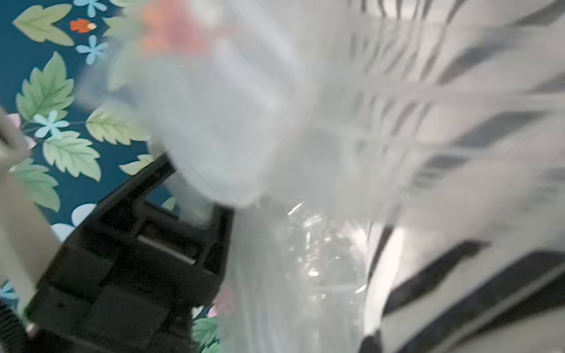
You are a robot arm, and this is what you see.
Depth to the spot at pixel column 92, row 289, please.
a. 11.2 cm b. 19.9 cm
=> b
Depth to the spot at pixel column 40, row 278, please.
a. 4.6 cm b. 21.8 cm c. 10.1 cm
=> b
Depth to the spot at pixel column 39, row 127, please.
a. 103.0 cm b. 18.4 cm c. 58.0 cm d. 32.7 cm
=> c
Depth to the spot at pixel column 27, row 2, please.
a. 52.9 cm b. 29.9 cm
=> a
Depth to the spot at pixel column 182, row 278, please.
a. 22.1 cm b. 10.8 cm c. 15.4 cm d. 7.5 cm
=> a
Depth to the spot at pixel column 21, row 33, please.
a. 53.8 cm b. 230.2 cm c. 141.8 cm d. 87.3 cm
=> a
